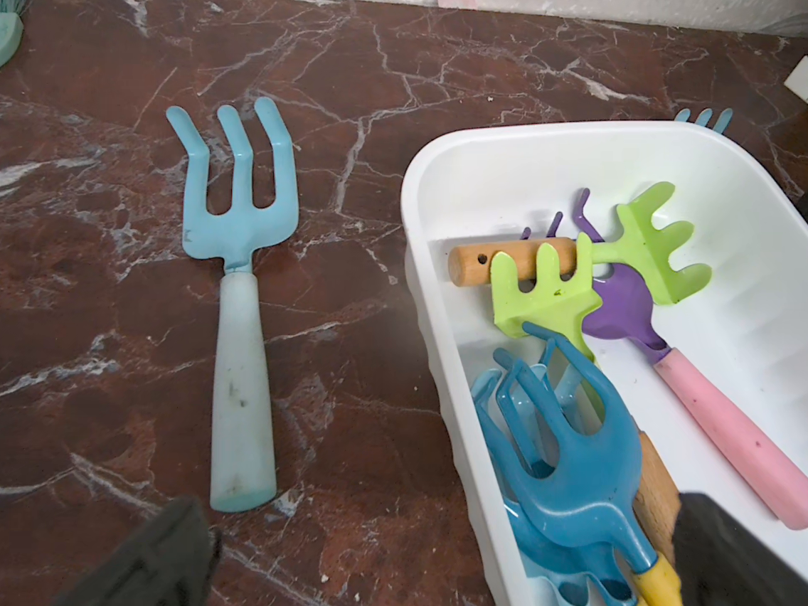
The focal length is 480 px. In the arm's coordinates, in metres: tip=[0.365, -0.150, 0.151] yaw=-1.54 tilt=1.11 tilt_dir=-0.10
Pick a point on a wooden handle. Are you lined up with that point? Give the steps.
Wooden handle: at (466, 265)
Going straight down, the gripper lands at: (359, 572)
Offset right in the image ~ 0.043 m
Offset up in the image ~ 0.134 m
Image right, in the arm's axes = (cos(yaw), sin(yaw)) = (cos(-1.54), sin(-1.54)) = (0.031, -1.000)
Image up, in the arm's axes = (-sin(yaw), cos(yaw)) = (1.000, 0.031)
Move = offset right * image right + offset up * image up = 0.043 * (0.031, -1.000) + 0.134 * (1.000, 0.031) = (0.135, -0.039) m
New position = tip + move = (0.365, -0.150) + (0.135, -0.039) = (0.500, -0.189) m
Distance to move = sqrt(0.135**2 + (-0.039)**2) = 0.141 m
Lined up (within 0.02 m)? 0.141 >= 0.02, so no
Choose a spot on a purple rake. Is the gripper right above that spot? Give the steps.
Purple rake: at (619, 314)
Going straight down, the gripper lands at: (359, 572)
Offset right in the image ~ 0.148 m
Offset up in the image ~ 0.130 m
Image right, in the arm's axes = (cos(yaw), sin(yaw)) = (cos(-1.54), sin(-1.54)) = (0.031, -1.000)
Image up, in the arm's axes = (-sin(yaw), cos(yaw)) = (1.000, 0.031)
Move = offset right * image right + offset up * image up = 0.148 * (0.031, -1.000) + 0.130 * (1.000, 0.031) = (0.135, -0.144) m
New position = tip + move = (0.365, -0.150) + (0.135, -0.144) = (0.500, -0.294) m
Distance to move = sqrt(0.135**2 + (-0.144)**2) = 0.197 m
Lined up (within 0.02 m)? 0.197 >= 0.02, so no
